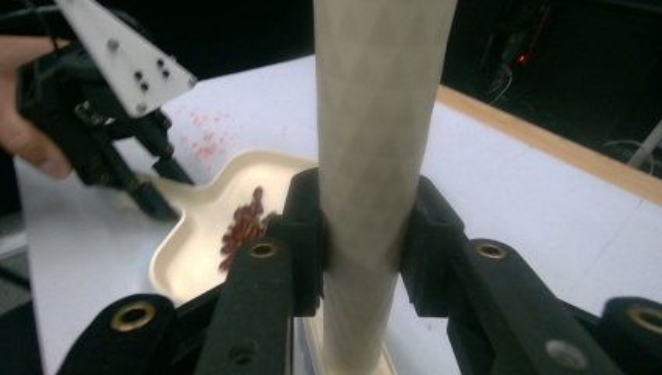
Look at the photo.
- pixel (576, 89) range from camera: 152.2 cm
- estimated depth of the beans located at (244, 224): 28.8 cm
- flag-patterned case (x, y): Can't see any flag-patterned case
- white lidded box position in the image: No white lidded box in this image
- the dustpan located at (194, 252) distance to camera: 26.7 cm
